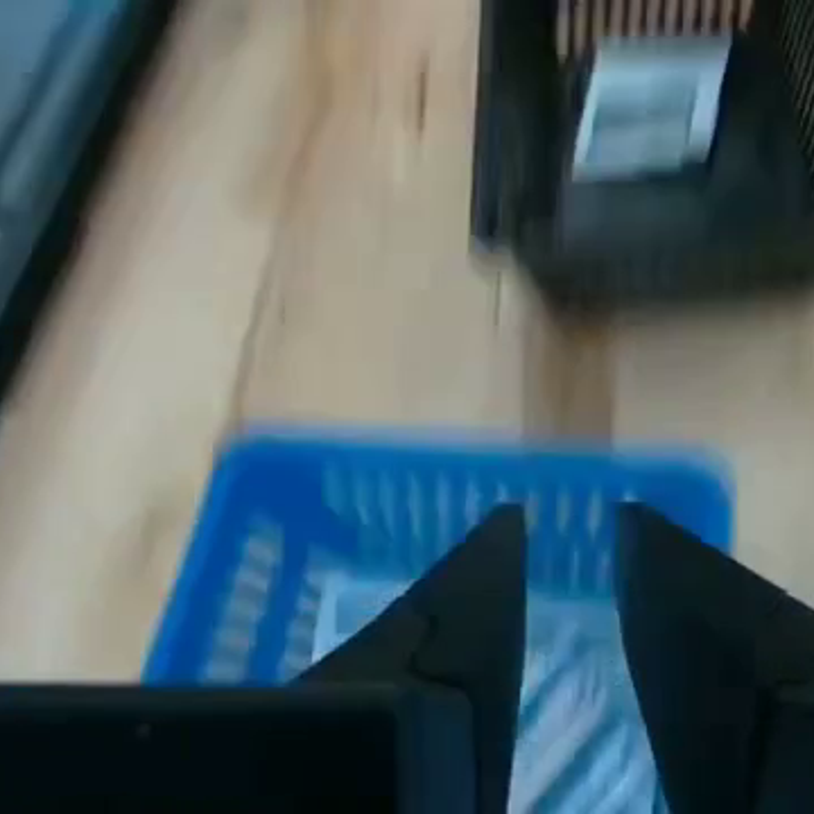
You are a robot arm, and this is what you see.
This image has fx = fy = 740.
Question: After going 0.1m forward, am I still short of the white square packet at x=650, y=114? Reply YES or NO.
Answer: YES

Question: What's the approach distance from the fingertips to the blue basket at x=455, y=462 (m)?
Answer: 0.048m

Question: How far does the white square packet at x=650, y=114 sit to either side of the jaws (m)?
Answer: Right by 0.040m

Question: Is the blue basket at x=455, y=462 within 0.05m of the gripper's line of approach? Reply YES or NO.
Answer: YES

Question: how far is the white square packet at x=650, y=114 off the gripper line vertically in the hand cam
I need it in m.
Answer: Up by 0.067m

